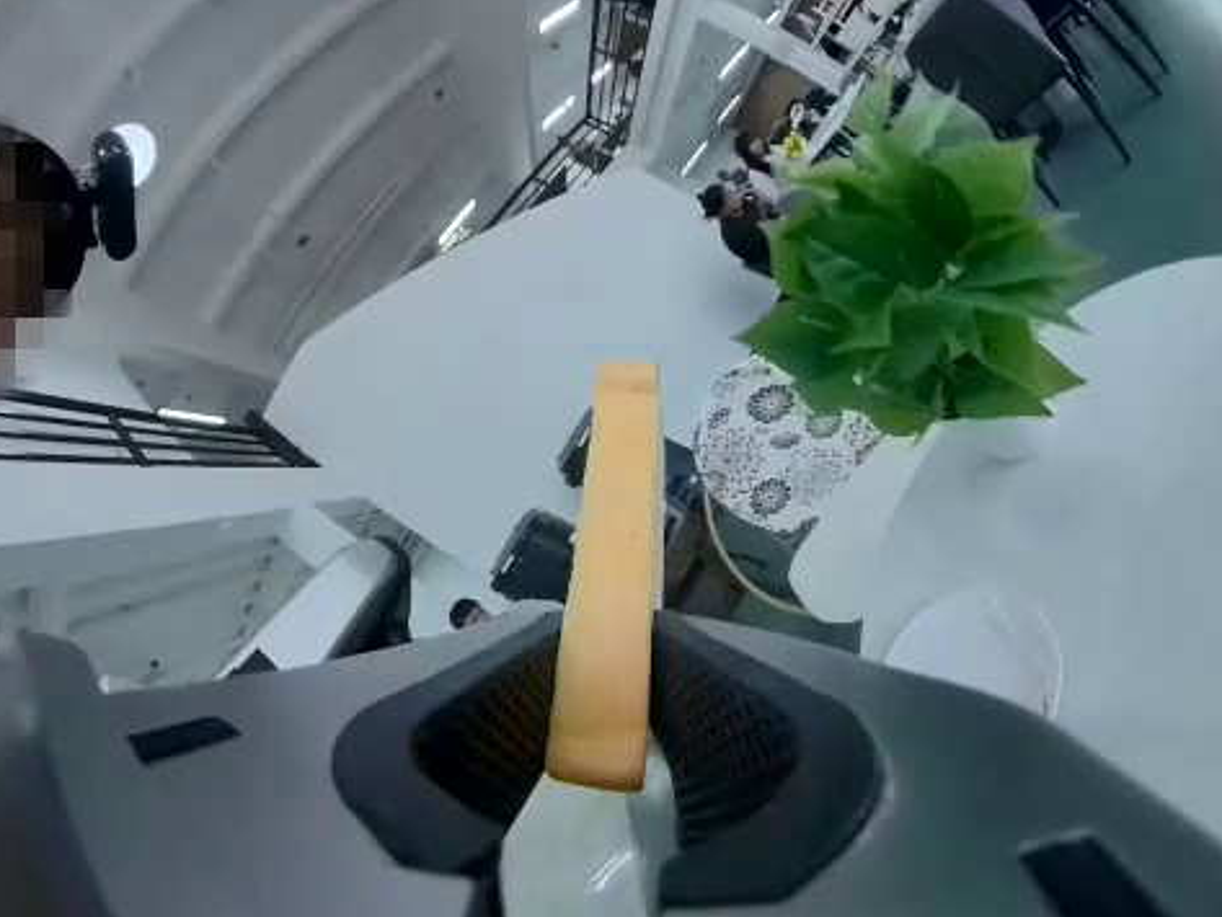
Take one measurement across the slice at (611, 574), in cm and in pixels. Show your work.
Physical span ≈ 2.5 cm
Opposite edges: (572, 570), (662, 581)
Span in the image = √((662 - 572)² + (581 - 570)²) = 91 px
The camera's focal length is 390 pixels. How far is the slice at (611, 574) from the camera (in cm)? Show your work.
Distance from the camera = focal length × physical span / span in the image = 390 × 2.5 / 91 = 10.7 cm
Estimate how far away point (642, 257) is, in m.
3.37
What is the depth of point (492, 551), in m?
2.93
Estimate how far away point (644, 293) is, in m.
3.31
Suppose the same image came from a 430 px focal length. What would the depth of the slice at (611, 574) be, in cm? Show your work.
Distance from the camera = focal length × physical span / span in the image = 430 × 2.5 / 91 = 11.8 cm
